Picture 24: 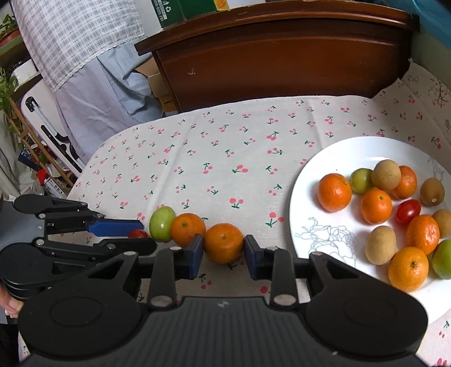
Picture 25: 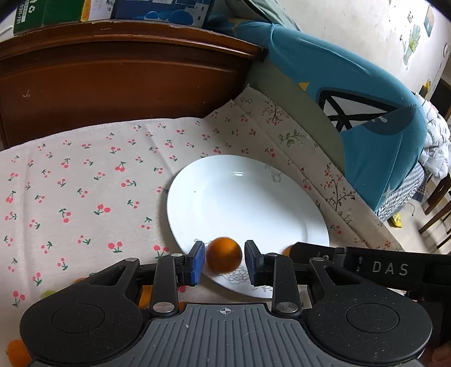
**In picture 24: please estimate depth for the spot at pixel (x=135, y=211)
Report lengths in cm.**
24.0 cm.

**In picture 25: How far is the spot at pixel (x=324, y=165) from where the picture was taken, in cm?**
26.4 cm.

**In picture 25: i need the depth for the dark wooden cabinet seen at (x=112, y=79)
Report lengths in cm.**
24.6 cm.

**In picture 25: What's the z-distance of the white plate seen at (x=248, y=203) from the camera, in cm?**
26.0 cm.

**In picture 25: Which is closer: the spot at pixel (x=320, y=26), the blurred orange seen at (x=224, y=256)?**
The blurred orange seen at (x=224, y=256).

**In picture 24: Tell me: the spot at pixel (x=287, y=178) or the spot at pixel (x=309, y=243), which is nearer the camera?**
The spot at pixel (x=309, y=243).

